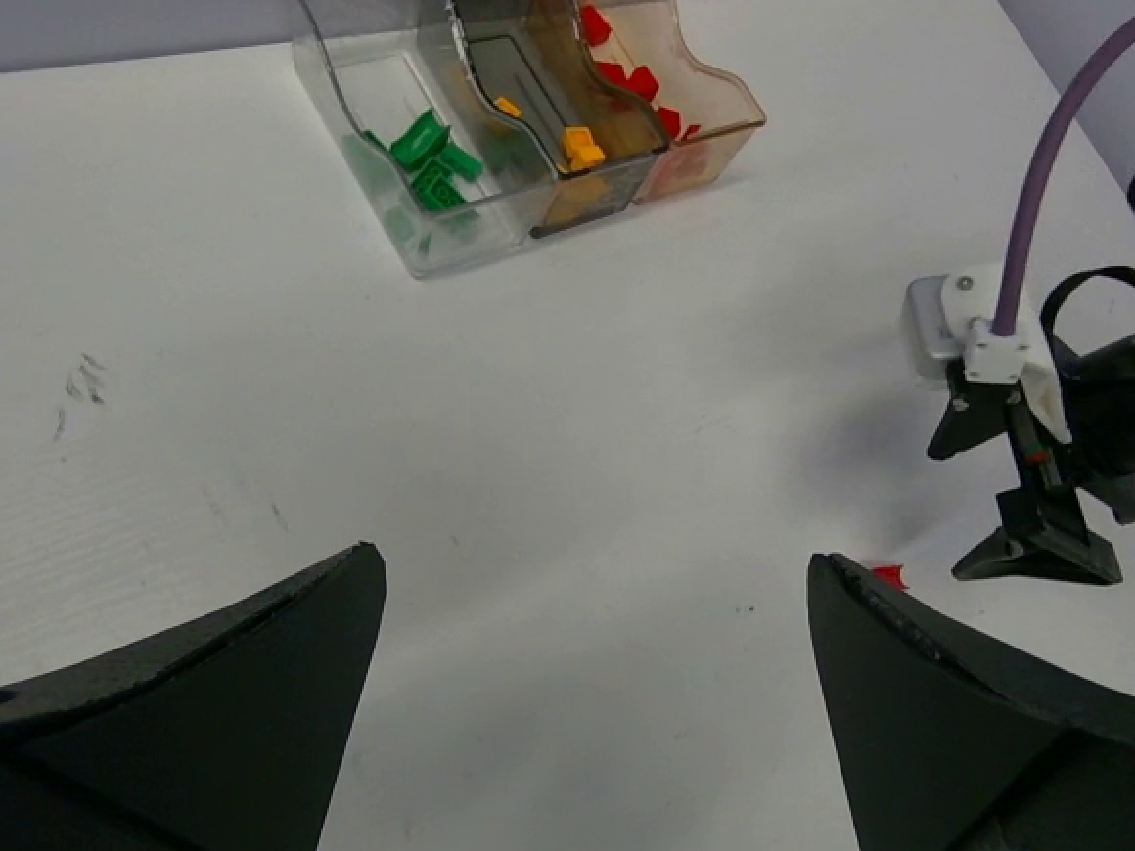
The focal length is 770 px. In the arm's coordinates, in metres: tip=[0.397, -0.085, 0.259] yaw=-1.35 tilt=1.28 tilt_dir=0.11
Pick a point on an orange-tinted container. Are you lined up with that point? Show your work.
Orange-tinted container: pixel (715, 147)
Going straight down, the gripper lands at: (435, 688)
Error right in the picture ≈ 0.132 m
Error up in the picture ≈ 0.330 m
Picture right, in the arm's axes = (cos(yaw), sin(yaw)) = (cos(-1.35), sin(-1.35)) = (0.219, -0.976)
Picture up, in the arm's axes = (-sin(yaw), cos(yaw)) = (0.976, 0.219)
Move = error right × picture right + error up × picture up = 0.132 × (0.219, -0.976) + 0.330 × (0.976, 0.219) = (0.351, -0.057) m
Target = tip + move = (0.397, -0.085) + (0.351, -0.057) = (0.748, -0.142) m
Distance to move = √(0.351² + (-0.057)²) = 0.356 m
Lined up (within 0.02 m)? 0.356 ≥ 0.02, so no
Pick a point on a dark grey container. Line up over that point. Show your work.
Dark grey container: pixel (586, 208)
Going straight down, the gripper lands at: (435, 688)
Error right in the picture ≈ 0.058 m
Error up in the picture ≈ 0.283 m
Picture right, in the arm's axes = (cos(yaw), sin(yaw)) = (cos(-1.35), sin(-1.35)) = (0.219, -0.976)
Picture up, in the arm's axes = (-sin(yaw), cos(yaw)) = (0.976, 0.219)
Move = error right × picture right + error up × picture up = 0.058 × (0.219, -0.976) + 0.283 × (0.976, 0.219) = (0.289, 0.005) m
Target = tip + move = (0.397, -0.085) + (0.289, 0.005) = (0.686, -0.080) m
Distance to move = √(0.289² + 0.005²) = 0.289 m
Lined up before moving (within 0.02 m)? 0.289 ≥ 0.02, so no
